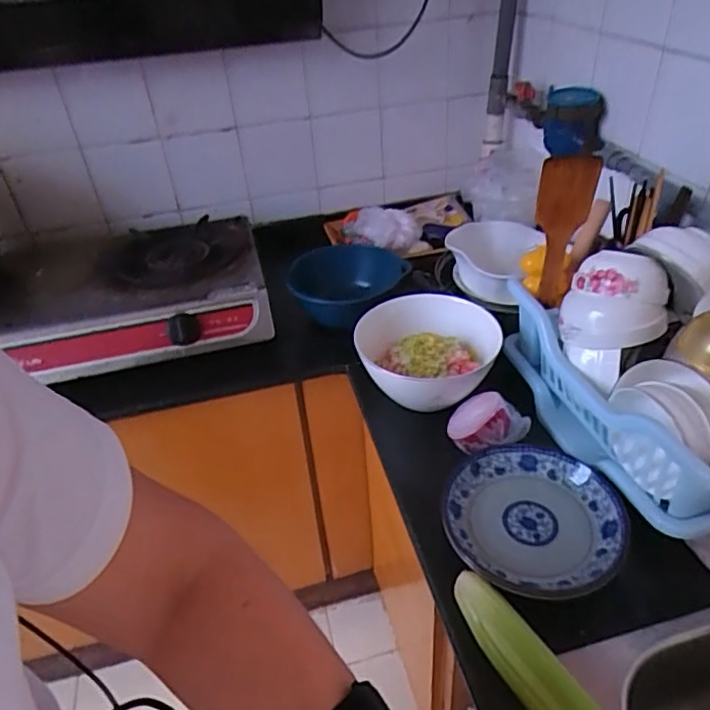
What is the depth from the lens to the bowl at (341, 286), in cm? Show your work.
Opposite edges: (288, 272), (409, 272)
True span across the view ≈ 22.6 cm
Span in the image = 409 - 288 = 121 px
Focal length ≈ 570 px
Distance = focal length * true span / span in the image = 570 * 22.6 / 121 = 106.5 cm
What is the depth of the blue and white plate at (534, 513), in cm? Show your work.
Opposite edges: (441, 521), (629, 521)
True span across the view ≈ 21.4 cm
Span in the image = 629 - 441 = 188 px
Distance = focal length * true span / span in the image = 570 * 21.4 / 188 = 64.9 cm
